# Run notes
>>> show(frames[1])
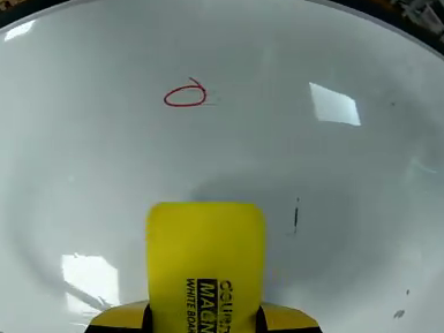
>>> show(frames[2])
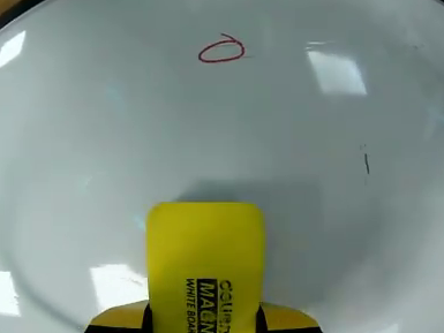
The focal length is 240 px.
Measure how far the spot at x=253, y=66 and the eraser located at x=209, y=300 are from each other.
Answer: The distance of the spot at x=253, y=66 from the eraser located at x=209, y=300 is about 131 millimeters.
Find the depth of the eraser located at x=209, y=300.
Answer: From where the picture was taken, the eraser located at x=209, y=300 is about 84 millimeters away.
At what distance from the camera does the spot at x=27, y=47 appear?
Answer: Along the camera's viewing axis, the spot at x=27, y=47 is 156 millimeters out.
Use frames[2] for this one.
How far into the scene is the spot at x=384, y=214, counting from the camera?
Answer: Relative to the camera, the spot at x=384, y=214 sits at a depth of 123 millimeters.
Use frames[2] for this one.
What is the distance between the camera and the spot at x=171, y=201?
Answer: The spot at x=171, y=201 sits 125 millimeters from the camera.
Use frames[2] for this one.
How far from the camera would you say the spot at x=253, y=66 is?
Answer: The estimated depth of the spot at x=253, y=66 from the camera is 143 millimeters.
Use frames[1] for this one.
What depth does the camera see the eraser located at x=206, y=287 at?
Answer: The distance between the camera and the eraser located at x=206, y=287 comes out to 86 millimeters.
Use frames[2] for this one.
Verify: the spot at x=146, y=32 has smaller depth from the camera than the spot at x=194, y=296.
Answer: nope
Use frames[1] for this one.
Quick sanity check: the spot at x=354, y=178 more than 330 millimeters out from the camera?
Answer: nope
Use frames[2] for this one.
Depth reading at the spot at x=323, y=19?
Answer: By my estimate, the spot at x=323, y=19 is 154 millimeters from the camera.
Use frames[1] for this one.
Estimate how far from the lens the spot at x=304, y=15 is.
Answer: By my estimate, the spot at x=304, y=15 is 205 millimeters from the camera.
